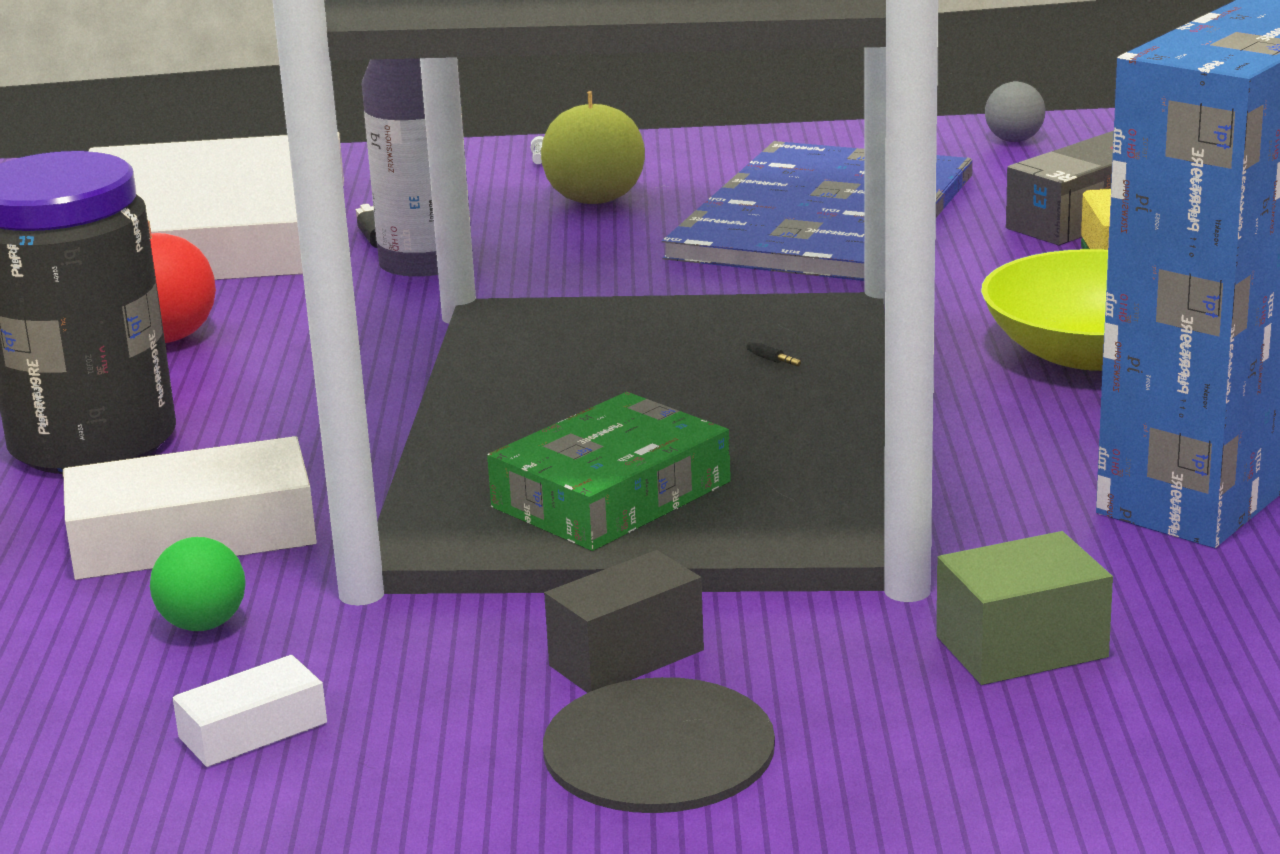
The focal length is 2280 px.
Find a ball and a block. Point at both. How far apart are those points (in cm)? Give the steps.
Ball: at (197, 583), depth ≈ 94.6 cm
Block: at (249, 710), depth ≈ 87.3 cm
Gap in the image plane ≈ 5.5 cm
Depth gap = 94.6 - 87.3 = 7.3 cm
Total distance = √(gap in the image plane² + depth gap²) = √(5.5² + 7.3²) = 9.1 cm
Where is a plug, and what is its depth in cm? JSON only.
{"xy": [771, 353], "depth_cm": 117.2}
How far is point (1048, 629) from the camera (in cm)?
90.1
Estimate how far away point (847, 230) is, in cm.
134.7
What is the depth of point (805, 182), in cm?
143.0
